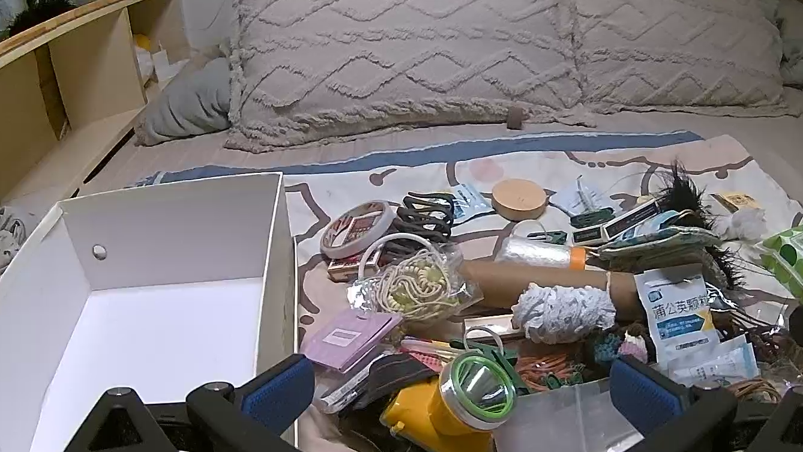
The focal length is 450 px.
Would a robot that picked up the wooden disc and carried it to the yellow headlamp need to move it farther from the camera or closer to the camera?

Closer.

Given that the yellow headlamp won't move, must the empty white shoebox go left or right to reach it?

Right.

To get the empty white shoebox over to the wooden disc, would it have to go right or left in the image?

Right.

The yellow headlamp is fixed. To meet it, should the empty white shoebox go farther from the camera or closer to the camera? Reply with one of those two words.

Closer.

